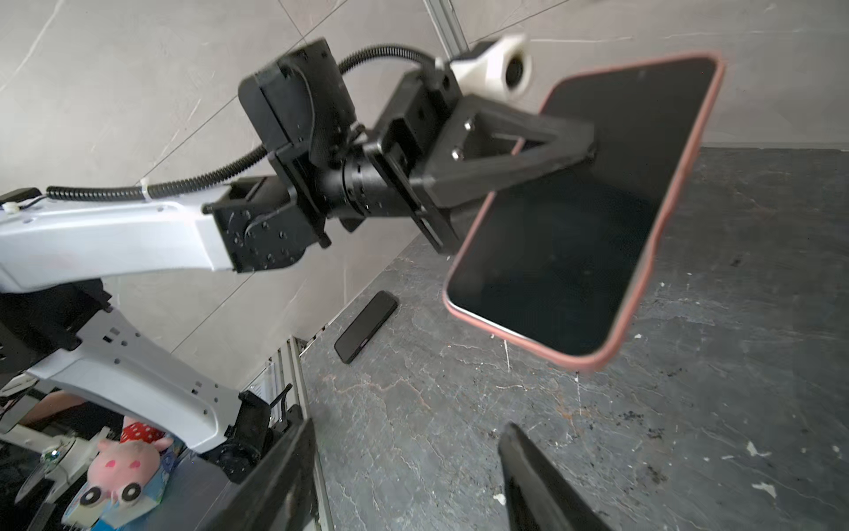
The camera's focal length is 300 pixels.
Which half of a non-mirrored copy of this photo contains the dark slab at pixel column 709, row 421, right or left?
right
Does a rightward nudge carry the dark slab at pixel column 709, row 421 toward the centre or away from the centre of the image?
away from the centre
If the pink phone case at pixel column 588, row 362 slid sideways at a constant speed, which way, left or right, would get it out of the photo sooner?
right
